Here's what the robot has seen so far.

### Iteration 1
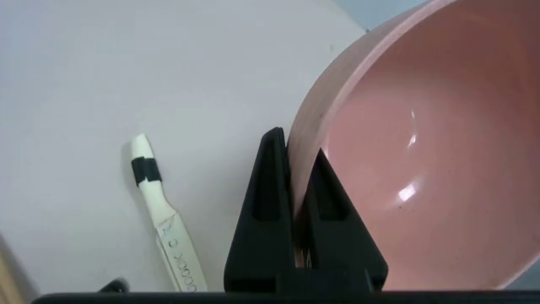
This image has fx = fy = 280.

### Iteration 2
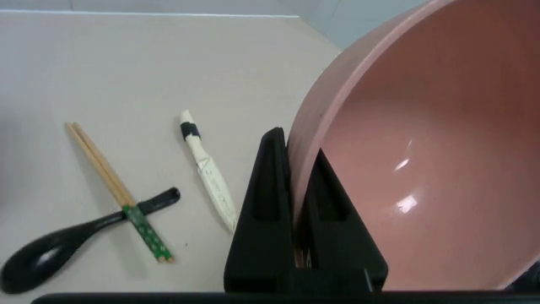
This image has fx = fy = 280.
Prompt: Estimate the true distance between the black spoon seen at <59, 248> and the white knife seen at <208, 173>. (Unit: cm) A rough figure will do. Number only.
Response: 17

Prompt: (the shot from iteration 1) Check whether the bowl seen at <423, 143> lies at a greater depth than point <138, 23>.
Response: no

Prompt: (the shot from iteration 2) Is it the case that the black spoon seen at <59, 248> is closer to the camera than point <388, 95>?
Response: no

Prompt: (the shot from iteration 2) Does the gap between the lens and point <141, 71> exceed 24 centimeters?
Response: yes

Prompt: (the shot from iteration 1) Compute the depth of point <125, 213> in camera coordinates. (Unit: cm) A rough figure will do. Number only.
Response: 25

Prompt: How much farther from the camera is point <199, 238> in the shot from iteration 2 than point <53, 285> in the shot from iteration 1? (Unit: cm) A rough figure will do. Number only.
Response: 10

